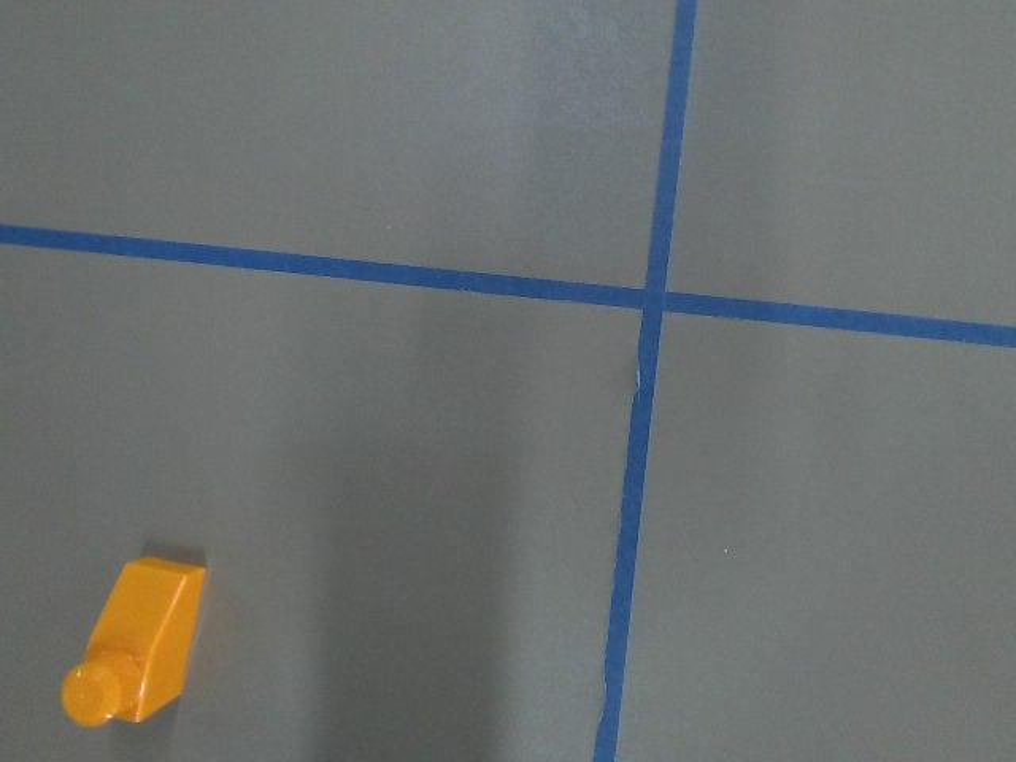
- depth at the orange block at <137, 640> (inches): 13.1
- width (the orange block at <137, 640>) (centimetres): 4.8
